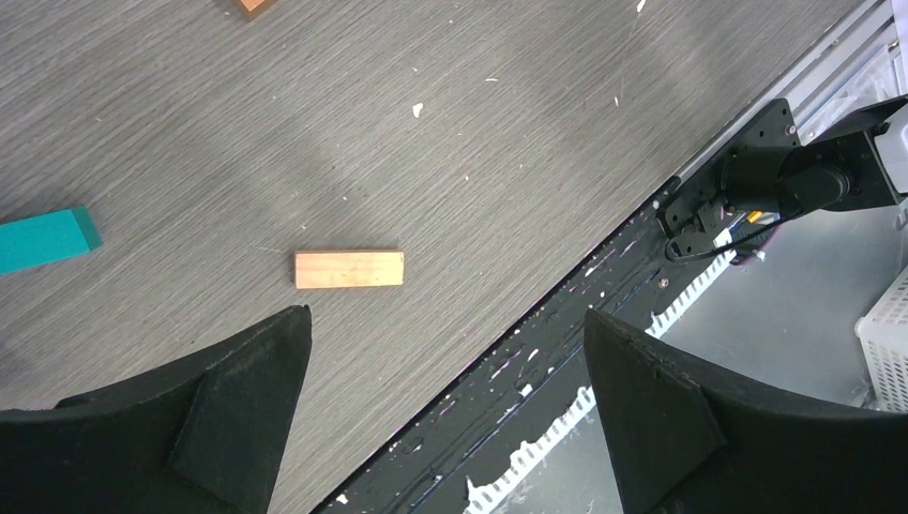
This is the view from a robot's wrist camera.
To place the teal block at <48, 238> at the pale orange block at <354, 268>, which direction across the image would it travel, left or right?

Right

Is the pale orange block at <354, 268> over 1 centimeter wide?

Yes

